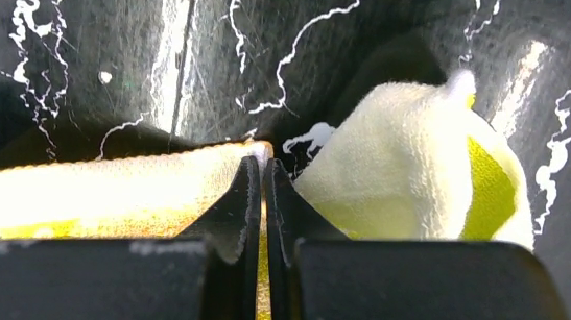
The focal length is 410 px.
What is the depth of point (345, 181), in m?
0.137
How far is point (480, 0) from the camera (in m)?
0.121
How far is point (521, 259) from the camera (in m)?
0.034
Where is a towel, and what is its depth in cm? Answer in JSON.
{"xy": [413, 168], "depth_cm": 11.6}
